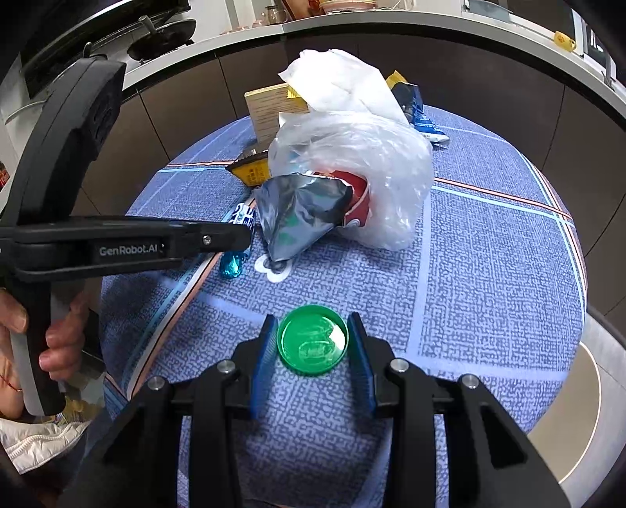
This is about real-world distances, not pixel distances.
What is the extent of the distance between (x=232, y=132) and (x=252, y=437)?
0.40 meters

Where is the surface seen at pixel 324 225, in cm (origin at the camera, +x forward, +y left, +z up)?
(13.7, -0.6, 2.0)

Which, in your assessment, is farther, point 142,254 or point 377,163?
point 377,163

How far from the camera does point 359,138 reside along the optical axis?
120 mm

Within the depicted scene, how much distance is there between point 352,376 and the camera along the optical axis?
10.9cm

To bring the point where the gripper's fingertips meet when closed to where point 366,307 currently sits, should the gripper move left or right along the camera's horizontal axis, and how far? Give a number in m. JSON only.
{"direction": "right", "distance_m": 0.029}

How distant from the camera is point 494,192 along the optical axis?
0.576ft

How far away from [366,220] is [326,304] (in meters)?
0.06

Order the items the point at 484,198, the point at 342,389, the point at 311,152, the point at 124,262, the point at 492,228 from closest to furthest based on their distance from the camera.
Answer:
the point at 124,262
the point at 342,389
the point at 311,152
the point at 492,228
the point at 484,198

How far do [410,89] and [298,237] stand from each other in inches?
6.08

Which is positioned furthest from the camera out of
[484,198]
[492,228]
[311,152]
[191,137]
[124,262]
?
[191,137]

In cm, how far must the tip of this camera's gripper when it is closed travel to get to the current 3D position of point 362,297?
3.2

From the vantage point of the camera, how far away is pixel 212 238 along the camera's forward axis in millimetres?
115

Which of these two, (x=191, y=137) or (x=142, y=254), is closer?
(x=142, y=254)

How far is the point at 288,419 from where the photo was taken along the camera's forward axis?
3.88 inches

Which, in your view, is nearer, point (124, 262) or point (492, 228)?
point (124, 262)

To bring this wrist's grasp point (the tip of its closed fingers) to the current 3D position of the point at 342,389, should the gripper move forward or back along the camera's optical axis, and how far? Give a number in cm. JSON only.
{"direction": "back", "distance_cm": 2.3}

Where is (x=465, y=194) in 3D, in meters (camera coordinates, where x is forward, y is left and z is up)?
(0.180, -0.136, 0.060)

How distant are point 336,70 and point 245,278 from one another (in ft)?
0.65

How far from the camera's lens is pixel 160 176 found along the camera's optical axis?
292 mm

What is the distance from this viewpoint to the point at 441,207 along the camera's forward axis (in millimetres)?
173

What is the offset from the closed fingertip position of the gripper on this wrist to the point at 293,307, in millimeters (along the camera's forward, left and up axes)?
(11, 13, 8)

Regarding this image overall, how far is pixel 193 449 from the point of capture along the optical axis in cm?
4.1

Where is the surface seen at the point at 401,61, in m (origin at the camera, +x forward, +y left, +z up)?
(0.525, -0.276, 0.624)

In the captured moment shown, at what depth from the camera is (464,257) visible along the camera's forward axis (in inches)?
5.57

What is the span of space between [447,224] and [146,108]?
33.30 inches

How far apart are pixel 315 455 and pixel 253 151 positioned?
22.8cm
